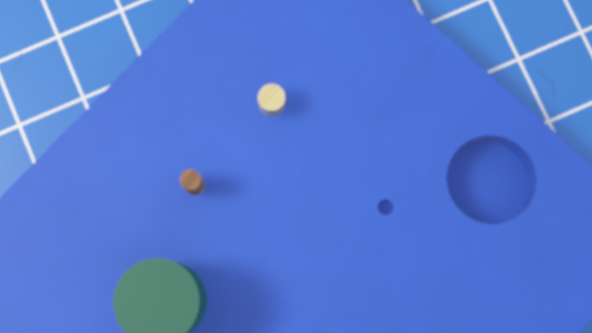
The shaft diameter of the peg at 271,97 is 1 centimeter.
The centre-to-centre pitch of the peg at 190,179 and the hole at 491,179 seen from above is 11 centimeters.
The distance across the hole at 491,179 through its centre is 3 centimeters.
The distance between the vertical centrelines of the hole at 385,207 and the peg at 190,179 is 7 centimeters.
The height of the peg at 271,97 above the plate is 1 centimeter.
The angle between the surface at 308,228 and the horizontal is 0°.
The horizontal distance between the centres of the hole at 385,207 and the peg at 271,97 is 6 centimeters.
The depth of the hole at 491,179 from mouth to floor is 1 centimeter.
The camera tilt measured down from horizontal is 82°.
